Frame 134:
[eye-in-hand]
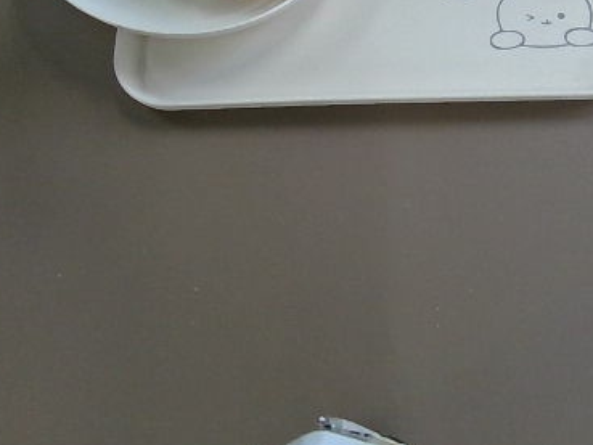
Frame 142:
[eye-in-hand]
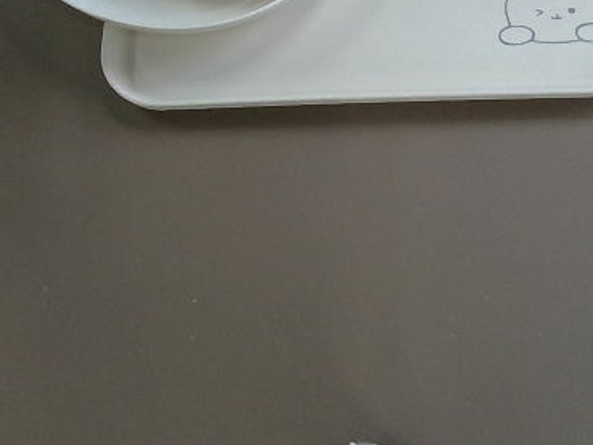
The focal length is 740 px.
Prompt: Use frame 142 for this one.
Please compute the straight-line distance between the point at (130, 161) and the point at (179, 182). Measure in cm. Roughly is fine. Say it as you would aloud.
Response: three centimetres

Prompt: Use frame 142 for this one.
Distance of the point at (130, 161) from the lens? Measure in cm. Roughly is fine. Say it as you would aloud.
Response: forty centimetres

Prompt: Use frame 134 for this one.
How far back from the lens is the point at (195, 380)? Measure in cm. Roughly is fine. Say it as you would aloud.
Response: thirty-nine centimetres

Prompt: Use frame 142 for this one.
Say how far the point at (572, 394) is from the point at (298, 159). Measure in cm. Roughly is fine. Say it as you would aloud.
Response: eighteen centimetres

